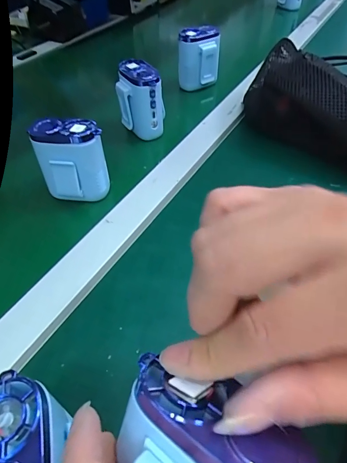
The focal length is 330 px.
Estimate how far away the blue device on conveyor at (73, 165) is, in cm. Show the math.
Edge pixels: (70, 118), (70, 200)
True size: about 8.5 cm
Apparent size = 200 - 118 = 82 px
Depth = focal length * true size / apparent size = 330 * 8.5 / 82 = 34.2 cm
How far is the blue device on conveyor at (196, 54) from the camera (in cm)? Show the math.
Edge pixels: (198, 26), (198, 89)
True size: about 10.0 cm
Apparent size = 89 - 26 = 63 px
Depth = focal length * true size / apparent size = 330 * 10.0 / 63 = 52.4 cm
